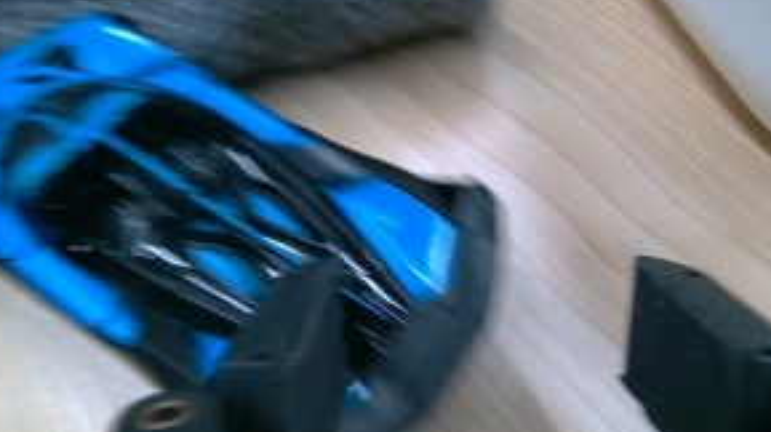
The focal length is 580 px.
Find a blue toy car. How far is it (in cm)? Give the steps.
Position in the image: (105, 172)
Edges: (136, 354), (251, 101)
Span in the image = √((251 − 136)² + (354 − 101)²) = 278 px
True span ≈ 6.3 cm
Depth = focal length × true span ÷ span in the image = 580 × 6.3 ÷ 278 = 13.1 cm
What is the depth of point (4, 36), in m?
0.156
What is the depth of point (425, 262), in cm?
12.4
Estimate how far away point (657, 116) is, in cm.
16.9
